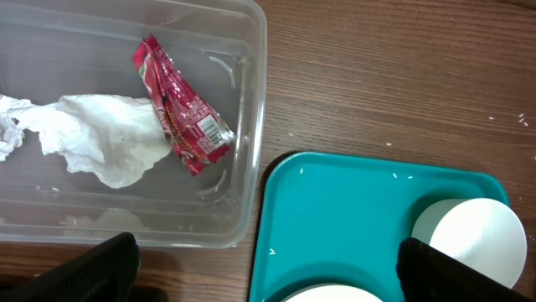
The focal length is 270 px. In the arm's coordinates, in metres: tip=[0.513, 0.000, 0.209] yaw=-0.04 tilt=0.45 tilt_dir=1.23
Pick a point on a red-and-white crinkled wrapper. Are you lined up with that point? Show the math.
Red-and-white crinkled wrapper: pixel (199, 135)
Going straight down, the gripper lands at: (246, 193)
Offset right in the image ≈ -0.043 m
Offset up in the image ≈ 0.045 m
Image right, in the arm's axes = (cos(yaw), sin(yaw)) = (cos(-0.04), sin(-0.04)) = (0.999, -0.040)
Image up, in the arm's axes = (-sin(yaw), cos(yaw)) = (0.040, 0.999)
Move = offset right · image right + offset up · image up = -0.043 · (0.999, -0.040) + 0.045 · (0.040, 0.999) = (-0.041, 0.047) m
Goal = tip + move = (0.513, 0.000) + (-0.041, 0.047) = (0.472, 0.047) m
Distance to move = √((-0.041)² + 0.047²) = 0.062 m
Lined up (within 0.02 m)? 0.062 ≥ 0.02, so no
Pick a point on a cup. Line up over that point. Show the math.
Cup: pixel (470, 227)
Going straight down, the gripper lands at: (246, 193)
Offset right in the image ≈ 0.280 m
Offset up in the image ≈ -0.061 m
Image right, in the arm's axes = (cos(yaw), sin(yaw)) = (cos(-0.04), sin(-0.04)) = (0.999, -0.040)
Image up, in the arm's axes = (-sin(yaw), cos(yaw)) = (0.040, 0.999)
Move = offset right · image right + offset up · image up = 0.280 · (0.999, -0.040) + (-0.061) · (0.040, 0.999) = (0.277, -0.072) m
Goal = tip + move = (0.513, 0.000) + (0.277, -0.072) = (0.790, -0.072) m
Distance to move = √(0.277² + (-0.072)²) = 0.286 m
Lined up already (within 0.02 m)? 0.286 ≥ 0.02, so no
